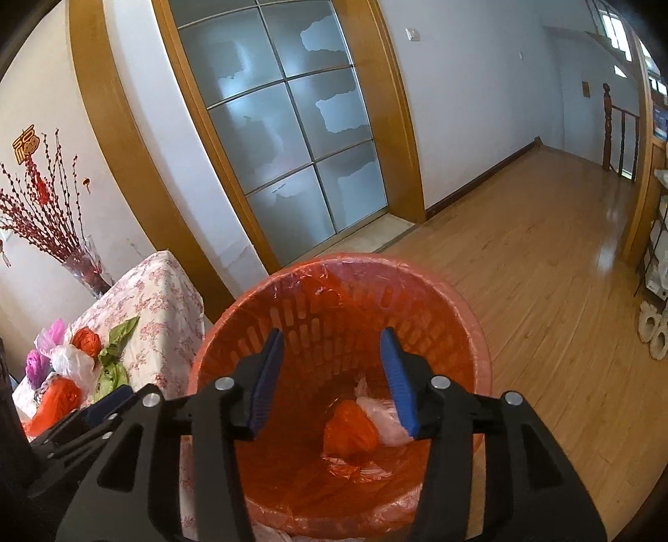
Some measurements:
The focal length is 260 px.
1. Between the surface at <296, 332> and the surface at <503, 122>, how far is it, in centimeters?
262.1 centimeters
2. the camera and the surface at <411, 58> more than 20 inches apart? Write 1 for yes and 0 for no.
1
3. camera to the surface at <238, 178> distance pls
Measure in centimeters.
120.3 centimeters
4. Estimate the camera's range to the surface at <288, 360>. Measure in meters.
0.348 meters
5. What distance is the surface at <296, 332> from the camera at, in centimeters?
34.7 centimeters
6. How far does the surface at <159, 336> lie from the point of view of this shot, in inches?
10.9 inches
